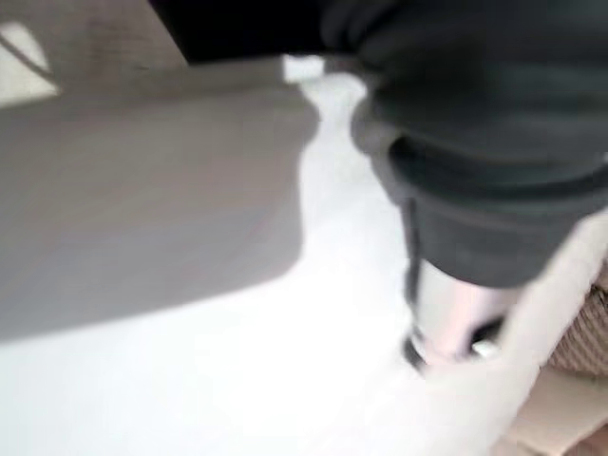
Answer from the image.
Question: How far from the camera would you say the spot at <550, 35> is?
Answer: 88 mm

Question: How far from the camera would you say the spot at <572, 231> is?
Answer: 139 mm

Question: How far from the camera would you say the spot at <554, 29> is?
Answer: 86 mm

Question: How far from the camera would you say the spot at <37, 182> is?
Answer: 117 mm

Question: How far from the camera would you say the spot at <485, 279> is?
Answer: 166 mm

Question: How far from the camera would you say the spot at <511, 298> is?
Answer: 177 mm

